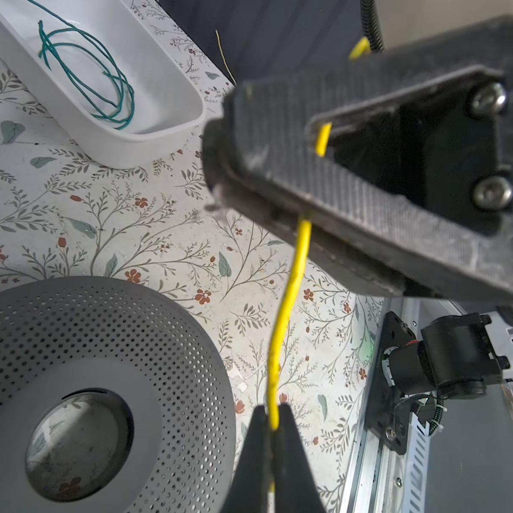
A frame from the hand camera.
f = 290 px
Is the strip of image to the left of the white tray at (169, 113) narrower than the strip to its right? yes
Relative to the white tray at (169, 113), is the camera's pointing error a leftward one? no
